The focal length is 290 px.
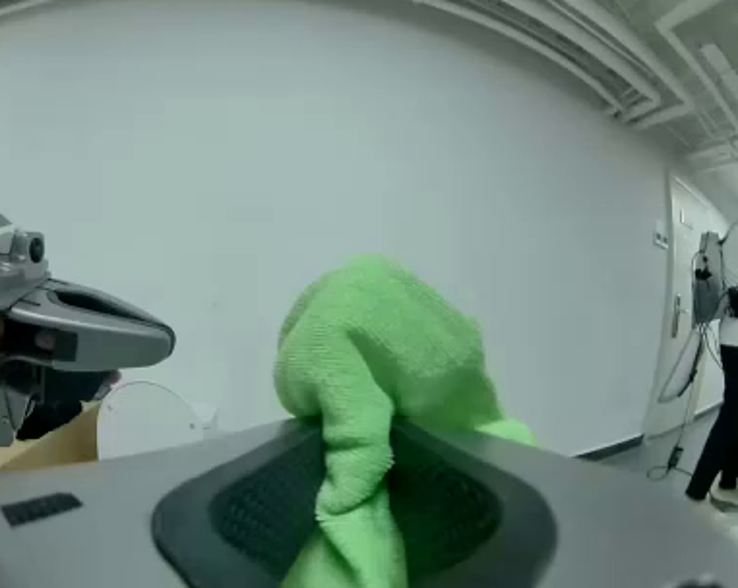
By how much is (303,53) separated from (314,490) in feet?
4.613

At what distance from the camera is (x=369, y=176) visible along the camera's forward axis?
106.2 cm

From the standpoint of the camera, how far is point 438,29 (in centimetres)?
110.7

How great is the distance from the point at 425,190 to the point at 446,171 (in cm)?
13.8

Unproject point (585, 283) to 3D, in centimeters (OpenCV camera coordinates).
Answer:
(114.3, -4.5, 134.9)

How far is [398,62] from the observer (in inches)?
42.04

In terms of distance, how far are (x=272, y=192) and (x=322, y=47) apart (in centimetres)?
69.4

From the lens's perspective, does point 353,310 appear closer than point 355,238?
Yes

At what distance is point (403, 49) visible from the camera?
107.2 centimetres

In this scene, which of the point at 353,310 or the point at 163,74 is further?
the point at 163,74

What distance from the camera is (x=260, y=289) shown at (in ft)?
3.247

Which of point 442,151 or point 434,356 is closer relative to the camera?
point 434,356

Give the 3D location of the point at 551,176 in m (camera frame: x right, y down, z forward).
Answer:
(0.916, -0.575, 1.269)

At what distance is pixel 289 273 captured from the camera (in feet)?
3.317

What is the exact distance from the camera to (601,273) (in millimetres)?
1380

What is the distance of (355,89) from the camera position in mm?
1033

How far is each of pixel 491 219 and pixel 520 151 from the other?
40.5 cm
